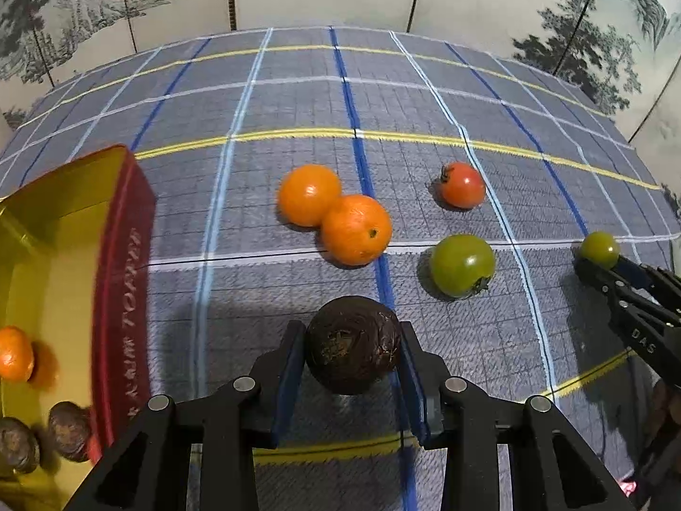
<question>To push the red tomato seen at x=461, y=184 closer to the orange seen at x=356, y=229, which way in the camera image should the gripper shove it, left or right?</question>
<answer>left</answer>
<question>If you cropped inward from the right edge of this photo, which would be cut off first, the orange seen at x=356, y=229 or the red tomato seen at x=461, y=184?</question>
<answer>the red tomato</answer>
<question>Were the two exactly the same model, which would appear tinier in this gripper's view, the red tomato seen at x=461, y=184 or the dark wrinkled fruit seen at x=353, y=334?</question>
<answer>the red tomato</answer>
